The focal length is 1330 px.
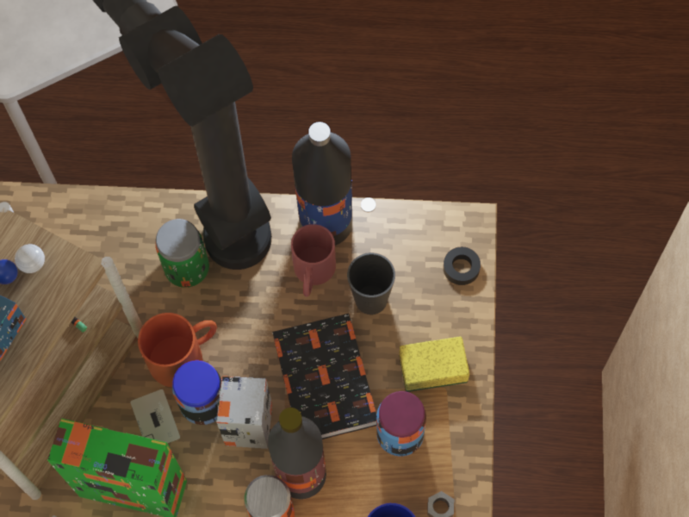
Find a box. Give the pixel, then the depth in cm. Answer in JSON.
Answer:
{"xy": [245, 412], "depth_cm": 192.3}

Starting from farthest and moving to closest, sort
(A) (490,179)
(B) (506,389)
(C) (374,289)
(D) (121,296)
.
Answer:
(A) (490,179)
(B) (506,389)
(C) (374,289)
(D) (121,296)

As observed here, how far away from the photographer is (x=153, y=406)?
2063mm

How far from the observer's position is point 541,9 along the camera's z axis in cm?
335.7

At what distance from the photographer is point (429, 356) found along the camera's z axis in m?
2.046

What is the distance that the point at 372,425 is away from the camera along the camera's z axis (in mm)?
2043

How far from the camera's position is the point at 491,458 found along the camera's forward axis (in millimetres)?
2022

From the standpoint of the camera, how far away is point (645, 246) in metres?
3.096

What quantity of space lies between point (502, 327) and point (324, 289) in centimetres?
97.6

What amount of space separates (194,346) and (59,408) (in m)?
0.241

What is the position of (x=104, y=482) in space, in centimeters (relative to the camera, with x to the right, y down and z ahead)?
(-33.7, 31.5, 186.0)

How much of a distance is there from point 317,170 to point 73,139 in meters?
1.448

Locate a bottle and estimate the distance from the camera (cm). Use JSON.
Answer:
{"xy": [298, 454], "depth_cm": 181.1}

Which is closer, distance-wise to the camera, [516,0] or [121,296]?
[121,296]

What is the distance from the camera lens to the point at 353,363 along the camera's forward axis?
2.058m

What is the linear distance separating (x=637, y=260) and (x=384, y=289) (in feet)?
3.755

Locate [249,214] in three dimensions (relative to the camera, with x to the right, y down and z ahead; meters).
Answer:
(-0.147, -0.067, 2.044)

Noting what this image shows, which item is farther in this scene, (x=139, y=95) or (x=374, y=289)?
(x=139, y=95)

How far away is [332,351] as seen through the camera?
2.066 m
